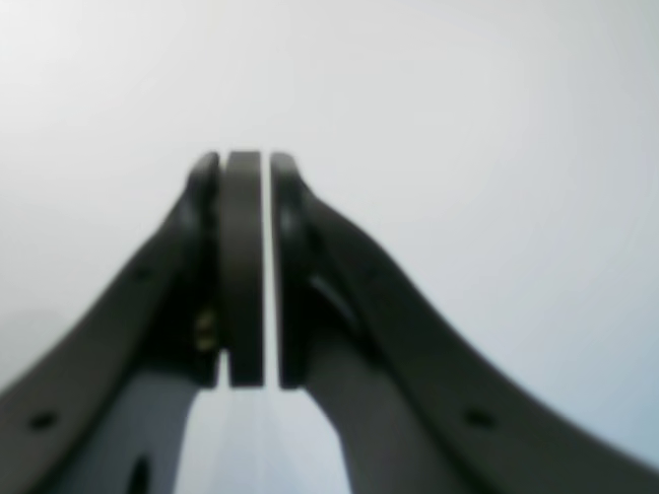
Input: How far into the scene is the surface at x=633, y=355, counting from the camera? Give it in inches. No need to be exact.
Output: 11 inches
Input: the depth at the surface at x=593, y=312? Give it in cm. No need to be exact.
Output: 28 centimetres
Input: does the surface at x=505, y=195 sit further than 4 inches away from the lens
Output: Yes
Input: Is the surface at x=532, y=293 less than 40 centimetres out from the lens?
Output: Yes
